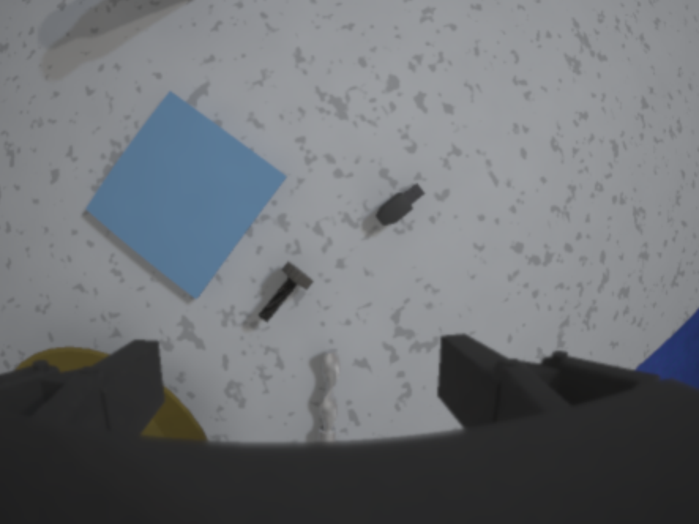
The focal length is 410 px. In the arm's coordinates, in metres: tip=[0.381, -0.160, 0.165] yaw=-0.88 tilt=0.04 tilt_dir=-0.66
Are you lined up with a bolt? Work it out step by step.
Bolt: at (286, 289)
Spot straight below the gripper: (292, 303)
Error right in the picture ~ -0.003 m
Error up in the picture ~ 0.010 m
Picture right, in the arm's axes = (cos(yaw), sin(yaw)) = (cos(-0.88), sin(-0.88)) = (0.637, -0.771)
Picture up, in the arm's axes = (-sin(yaw), cos(yaw)) = (0.771, 0.637)
Move = error right * picture right + error up * picture up = -0.003 * (0.637, -0.771) + 0.010 * (0.771, 0.637) = (0.006, 0.009) m
Goal = tip + move = (0.381, -0.160) + (0.006, 0.009) = (0.387, -0.151) m
Length of the move = sqrt(0.006**2 + 0.009**2) = 0.011 m
Lined up (within 0.02 m)? 0.011 < 0.02, so yes
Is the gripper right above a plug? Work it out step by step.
Plug: at (398, 205)
Spot straight below the gripper: (292, 303)
Error right in the picture ~ 0.063 m
Error up in the picture ~ 0.057 m
Picture right, in the arm's axes = (cos(yaw), sin(yaw)) = (cos(-0.88), sin(-0.88)) = (0.637, -0.771)
Picture up, in the arm's axes = (-sin(yaw), cos(yaw)) = (0.771, 0.637)
Move = error right * picture right + error up * picture up = 0.063 * (0.637, -0.771) + 0.057 * (0.771, 0.637) = (0.084, -0.012) m
Goal = tip + move = (0.381, -0.160) + (0.084, -0.012) = (0.465, -0.172) m
Length of the move = sqrt(0.084**2 + (-0.012)**2) = 0.085 m
Lined up (within 0.02 m)? 0.085 >= 0.02, so no
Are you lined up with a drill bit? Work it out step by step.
Drill bit: at (328, 396)
Spot straight below the gripper: (292, 303)
Error right in the picture ~ 0.020 m
Error up in the picture ~ -0.058 m
Picture right, in the arm's axes = (cos(yaw), sin(yaw)) = (cos(-0.88), sin(-0.88)) = (0.637, -0.771)
Picture up, in the arm's axes = (-sin(yaw), cos(yaw)) = (0.771, 0.637)
Move = error right * picture right + error up * picture up = 0.020 * (0.637, -0.771) + (-0.058) * (0.771, 0.637) = (-0.032, -0.052) m
Goal = tip + move = (0.381, -0.160) + (-0.032, -0.052) = (0.349, -0.212) m
Length of the move = sqrt((-0.032)**2 + (-0.052)**2) = 0.061 m
Lined up (within 0.02 m)? 0.061 >= 0.02, so no
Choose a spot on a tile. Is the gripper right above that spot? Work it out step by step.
Tile: at (185, 193)
Spot straight below the gripper: (292, 303)
Error right in the picture ~ -0.062 m
Error up in the picture ~ 0.067 m
Picture right, in the arm's axes = (cos(yaw), sin(yaw)) = (cos(-0.88), sin(-0.88)) = (0.637, -0.771)
Picture up, in the arm's axes = (-sin(yaw), cos(yaw)) = (0.771, 0.637)
Move = error right * picture right + error up * picture up = -0.062 * (0.637, -0.771) + 0.067 * (0.771, 0.637) = (0.012, 0.090) m
Goal = tip + move = (0.381, -0.160) + (0.012, 0.090) = (0.393, -0.070) m
Length of the move = sqrt(0.012**2 + 0.090**2) = 0.091 m
Lined up (within 0.02 m)? 0.091 >= 0.02, so no
